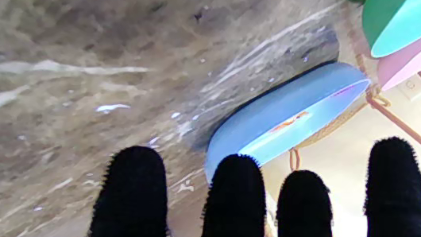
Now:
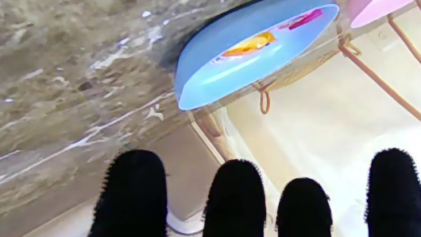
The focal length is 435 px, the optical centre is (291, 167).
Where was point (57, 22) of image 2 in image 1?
[85, 140]
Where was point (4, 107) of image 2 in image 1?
[34, 215]
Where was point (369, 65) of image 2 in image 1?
[398, 115]
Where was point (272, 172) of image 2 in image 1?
hidden
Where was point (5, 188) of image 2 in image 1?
out of view
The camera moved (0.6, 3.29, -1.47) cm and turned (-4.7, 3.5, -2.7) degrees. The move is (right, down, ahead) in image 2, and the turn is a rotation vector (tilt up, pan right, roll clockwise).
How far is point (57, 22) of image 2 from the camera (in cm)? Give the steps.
Same point in image 1: (85, 140)
Lens distortion: small
With the camera's turn undone = (85, 140) rotated by (4.7, -3.5, 2.7) degrees = (52, 92)
Disparity in y = 92 - 22 = 70 px
Pixels from centre = 92 - 167 = -75 px
Depth = (focal length * move down - pixels from centre * move ahead) / disparity = (435 * 3.29 - (-75) * (-1.47)) / 70 = (1431.15 - 110.25) / 70 = 1320.9 / 70 = 18.9 cm
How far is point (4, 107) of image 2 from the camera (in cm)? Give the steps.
Same point in image 1: (34, 215)
Lens distortion: small
With the camera's turn undone = (34, 215) rotated by (4.7, -3.5, 2.7) degrees = (-3, 167)
Disparity in y = 167 - 107 = 60 px
Pixels from centre = 167 - 167 = 0 px
Depth = (focal length * move down - pixels from centre * move ahead) / disparity = (435 * 3.29 - 0 * (-1.47)) / 60 = (1431.15 - 0) / 60 = 1431.15 / 60 = 23.9 cm
